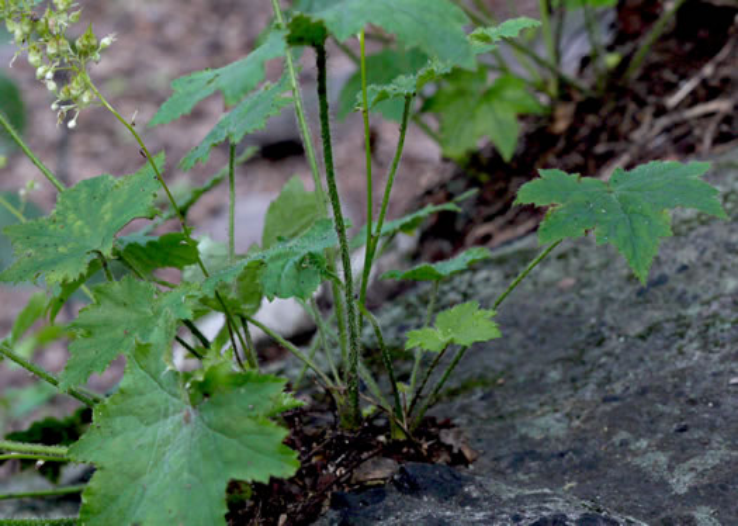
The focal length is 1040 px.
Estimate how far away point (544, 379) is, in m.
0.580
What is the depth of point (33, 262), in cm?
48.6
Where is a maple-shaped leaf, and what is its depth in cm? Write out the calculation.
Position in the image: (620, 206)
Endpoints: (516, 200), (719, 200)
Size in pixels = 719 - 516 = 203 px
Actual size ~ 9.5 cm
Depth = focal length * actual size / size in pixels = 1040 * 9.5 / 203 = 48.7 cm
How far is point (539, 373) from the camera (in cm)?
58.7
